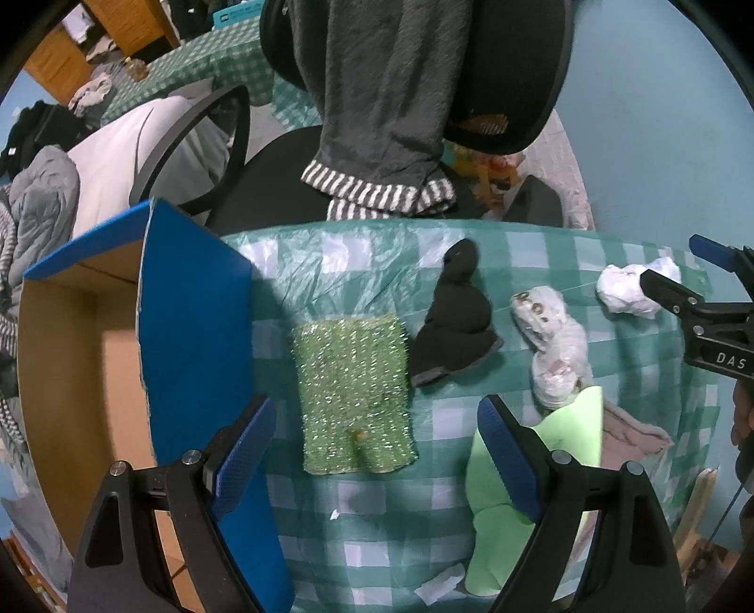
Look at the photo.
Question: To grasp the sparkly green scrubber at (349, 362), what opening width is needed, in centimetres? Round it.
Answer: 7

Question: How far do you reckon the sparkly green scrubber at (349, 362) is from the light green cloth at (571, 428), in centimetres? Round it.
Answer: 15

